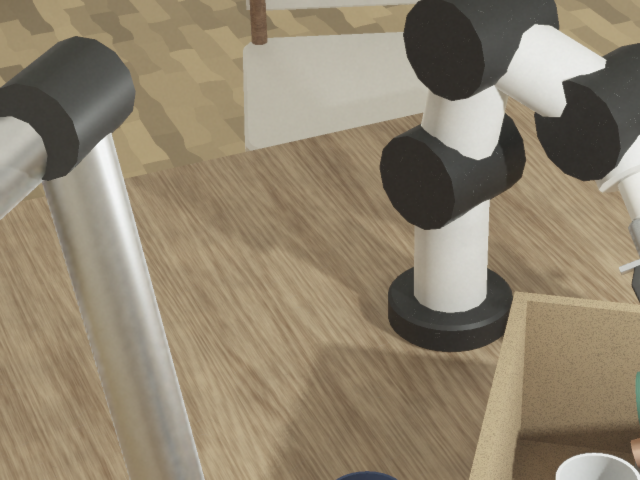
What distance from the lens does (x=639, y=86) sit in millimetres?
1572

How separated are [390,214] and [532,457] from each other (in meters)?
0.487

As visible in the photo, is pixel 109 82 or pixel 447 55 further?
pixel 447 55

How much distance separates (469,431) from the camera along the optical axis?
5.389 feet

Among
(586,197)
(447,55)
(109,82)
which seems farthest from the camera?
(586,197)

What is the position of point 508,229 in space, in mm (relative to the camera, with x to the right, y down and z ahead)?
(227, -13, 1968)

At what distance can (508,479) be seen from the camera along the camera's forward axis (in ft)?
5.048

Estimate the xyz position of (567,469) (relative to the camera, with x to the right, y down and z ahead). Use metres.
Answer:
(0.220, 0.204, 1.451)

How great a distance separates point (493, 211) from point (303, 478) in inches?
21.46

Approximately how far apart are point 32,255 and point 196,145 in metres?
1.582

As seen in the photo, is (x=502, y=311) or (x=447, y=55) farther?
(x=502, y=311)

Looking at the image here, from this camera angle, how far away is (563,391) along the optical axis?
1.582 m

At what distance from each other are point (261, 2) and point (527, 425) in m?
1.372

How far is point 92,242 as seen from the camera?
1041mm

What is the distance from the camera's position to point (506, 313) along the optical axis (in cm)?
176.6

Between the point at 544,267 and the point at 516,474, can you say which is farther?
the point at 544,267

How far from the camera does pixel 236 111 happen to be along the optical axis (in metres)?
3.639

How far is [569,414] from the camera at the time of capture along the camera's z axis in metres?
1.595

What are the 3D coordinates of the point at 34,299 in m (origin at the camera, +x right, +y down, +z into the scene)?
(-0.326, 0.068, 1.865)

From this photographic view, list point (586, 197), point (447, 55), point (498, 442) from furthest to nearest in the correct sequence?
1. point (586, 197)
2. point (447, 55)
3. point (498, 442)

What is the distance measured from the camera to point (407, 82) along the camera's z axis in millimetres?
2716

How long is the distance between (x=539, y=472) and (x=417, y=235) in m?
0.300

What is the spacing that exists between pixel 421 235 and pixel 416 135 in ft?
0.411
